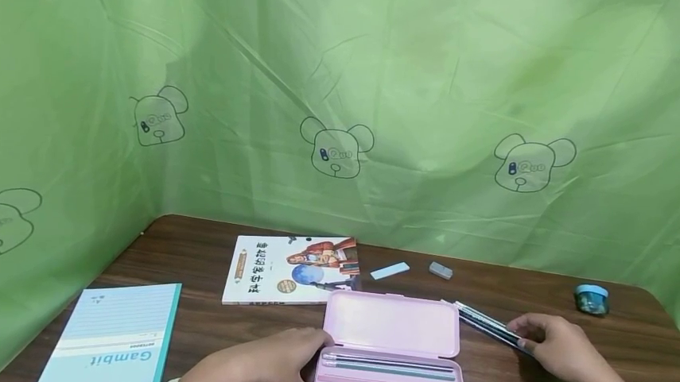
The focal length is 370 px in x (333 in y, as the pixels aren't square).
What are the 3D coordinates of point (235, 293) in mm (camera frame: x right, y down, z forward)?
(-171, 187, 598)

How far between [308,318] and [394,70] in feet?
1.402

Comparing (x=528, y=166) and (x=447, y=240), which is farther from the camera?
(x=447, y=240)

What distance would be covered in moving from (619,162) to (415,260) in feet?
1.238

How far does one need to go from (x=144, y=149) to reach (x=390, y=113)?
42.7cm

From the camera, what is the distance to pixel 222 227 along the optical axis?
75.9cm

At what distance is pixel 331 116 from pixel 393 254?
321 mm

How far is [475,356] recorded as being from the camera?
53.2 centimetres

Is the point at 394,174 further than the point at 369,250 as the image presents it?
No

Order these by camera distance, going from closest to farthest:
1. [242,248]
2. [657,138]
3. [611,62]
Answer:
1. [611,62]
2. [657,138]
3. [242,248]

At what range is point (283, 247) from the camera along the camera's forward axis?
70.4 cm

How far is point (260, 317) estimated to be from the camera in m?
0.565

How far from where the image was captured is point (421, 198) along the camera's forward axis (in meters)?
0.652

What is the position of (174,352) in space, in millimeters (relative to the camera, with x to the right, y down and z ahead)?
(-234, 254, 513)

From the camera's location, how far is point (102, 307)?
0.562m

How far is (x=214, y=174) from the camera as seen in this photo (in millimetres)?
704

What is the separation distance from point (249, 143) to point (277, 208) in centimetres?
15.4

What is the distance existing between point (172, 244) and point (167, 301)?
159mm

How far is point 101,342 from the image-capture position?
512 mm

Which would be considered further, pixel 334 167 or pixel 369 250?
pixel 369 250

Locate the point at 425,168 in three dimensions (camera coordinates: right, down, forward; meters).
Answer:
(0.142, -0.041, 0.617)

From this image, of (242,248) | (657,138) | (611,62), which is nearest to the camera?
(611,62)

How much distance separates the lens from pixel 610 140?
0.558 meters
